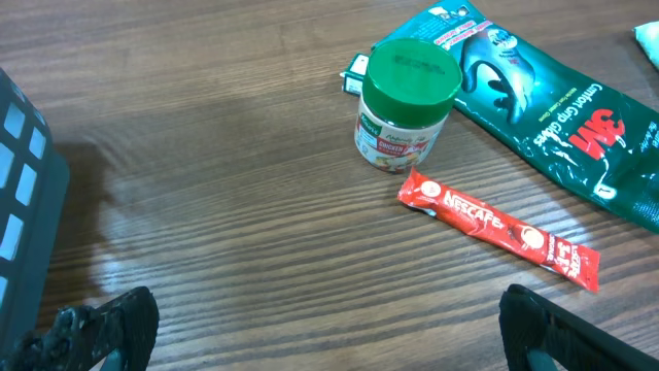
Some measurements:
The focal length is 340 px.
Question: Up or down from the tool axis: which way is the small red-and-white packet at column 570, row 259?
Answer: Down

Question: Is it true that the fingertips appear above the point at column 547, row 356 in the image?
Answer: Yes

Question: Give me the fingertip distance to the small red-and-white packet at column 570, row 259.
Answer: Roughly 0.231 m

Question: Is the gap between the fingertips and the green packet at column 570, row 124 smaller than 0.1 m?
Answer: No

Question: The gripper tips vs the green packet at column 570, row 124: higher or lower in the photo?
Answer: Lower

